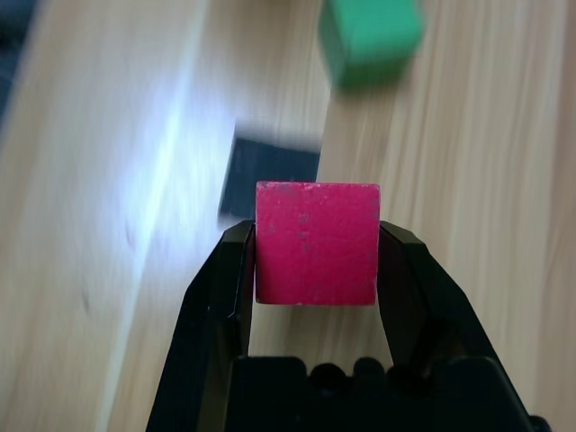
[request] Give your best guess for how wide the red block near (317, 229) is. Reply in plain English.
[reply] Roughly 4.0 centimetres.
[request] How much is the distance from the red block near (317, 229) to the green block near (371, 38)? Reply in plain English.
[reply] ~11.1 centimetres
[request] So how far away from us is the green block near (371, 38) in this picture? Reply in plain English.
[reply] Close to 17.3 centimetres.
